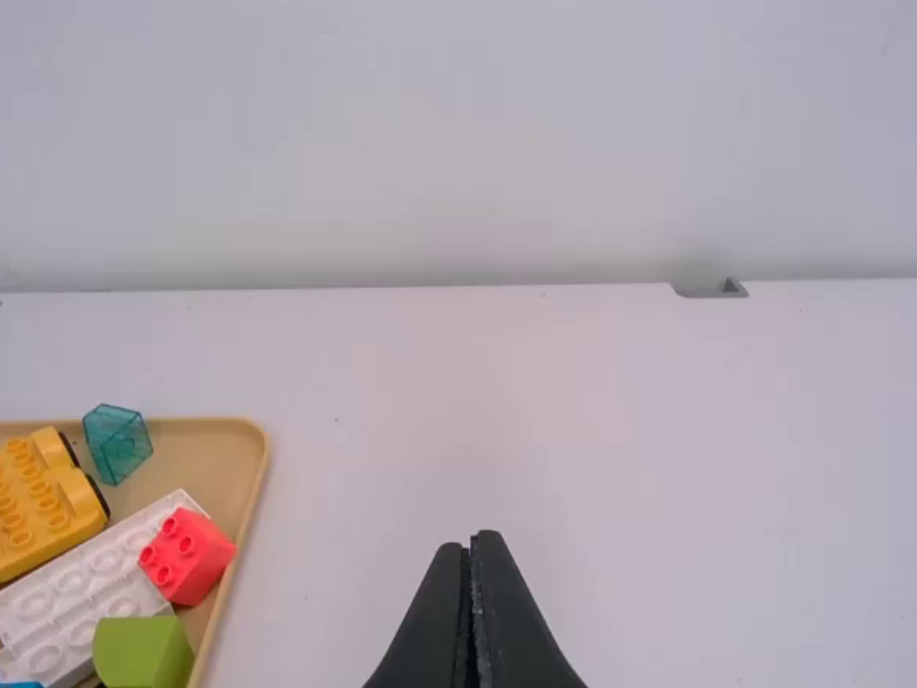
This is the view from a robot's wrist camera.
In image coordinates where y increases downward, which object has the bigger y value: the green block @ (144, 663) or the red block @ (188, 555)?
The green block.
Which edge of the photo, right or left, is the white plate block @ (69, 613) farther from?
Right.
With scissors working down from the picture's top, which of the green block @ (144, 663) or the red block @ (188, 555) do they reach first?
The red block.
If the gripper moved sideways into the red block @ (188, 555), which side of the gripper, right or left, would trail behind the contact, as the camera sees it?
Right.
